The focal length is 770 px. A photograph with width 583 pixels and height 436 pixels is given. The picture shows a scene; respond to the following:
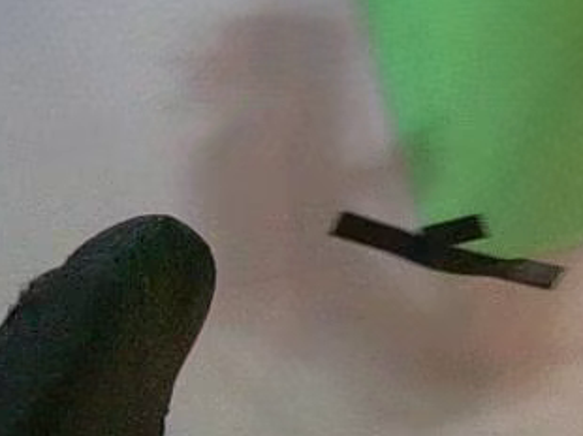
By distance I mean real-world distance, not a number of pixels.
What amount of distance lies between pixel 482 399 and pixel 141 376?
41.3cm

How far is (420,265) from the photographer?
0.386m

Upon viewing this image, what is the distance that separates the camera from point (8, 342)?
7.4 cm

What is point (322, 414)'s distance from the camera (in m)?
0.464

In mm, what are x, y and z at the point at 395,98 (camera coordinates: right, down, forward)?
(45, -50, 322)

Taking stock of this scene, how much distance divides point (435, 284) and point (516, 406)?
5.16 inches

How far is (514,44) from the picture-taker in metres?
0.306

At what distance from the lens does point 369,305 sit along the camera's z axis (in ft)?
1.323

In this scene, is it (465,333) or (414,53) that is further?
(465,333)

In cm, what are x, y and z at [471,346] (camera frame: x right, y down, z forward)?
(10.3, 7.4, 42.9)

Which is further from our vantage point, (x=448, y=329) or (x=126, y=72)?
(x=448, y=329)

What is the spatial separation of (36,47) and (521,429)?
1.210ft

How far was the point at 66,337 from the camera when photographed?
73mm

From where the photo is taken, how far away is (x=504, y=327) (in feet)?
1.376

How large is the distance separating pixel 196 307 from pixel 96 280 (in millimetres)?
23

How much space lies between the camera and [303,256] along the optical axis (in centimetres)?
37.8

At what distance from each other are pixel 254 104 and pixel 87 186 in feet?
0.281

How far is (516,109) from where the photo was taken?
326mm

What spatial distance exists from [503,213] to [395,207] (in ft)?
0.176

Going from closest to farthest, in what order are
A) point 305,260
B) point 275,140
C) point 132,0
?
point 132,0 < point 275,140 < point 305,260

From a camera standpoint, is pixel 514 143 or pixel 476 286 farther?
pixel 476 286

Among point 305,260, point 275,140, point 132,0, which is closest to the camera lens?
point 132,0

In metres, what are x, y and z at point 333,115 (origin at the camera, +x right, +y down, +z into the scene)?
(0.019, -0.043, 0.327)
